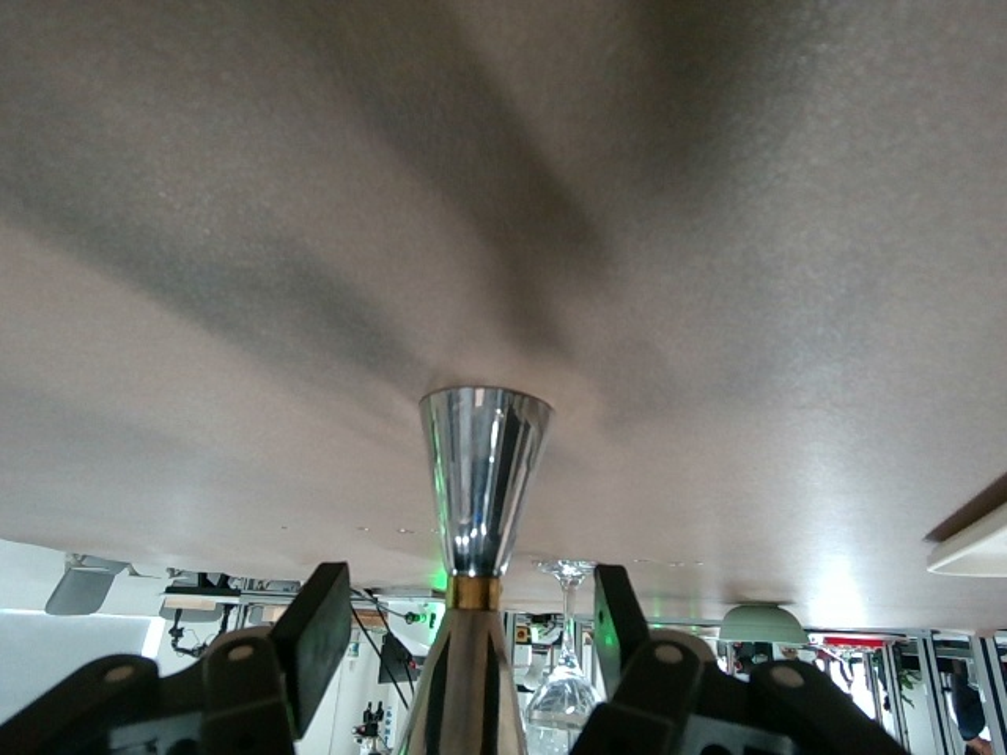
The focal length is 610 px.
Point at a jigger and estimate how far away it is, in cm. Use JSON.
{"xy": [482, 471], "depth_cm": 16.7}
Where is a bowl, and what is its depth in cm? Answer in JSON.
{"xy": [770, 625], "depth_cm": 94.4}
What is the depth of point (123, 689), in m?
0.101
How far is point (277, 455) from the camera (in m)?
0.244
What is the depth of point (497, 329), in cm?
13.2
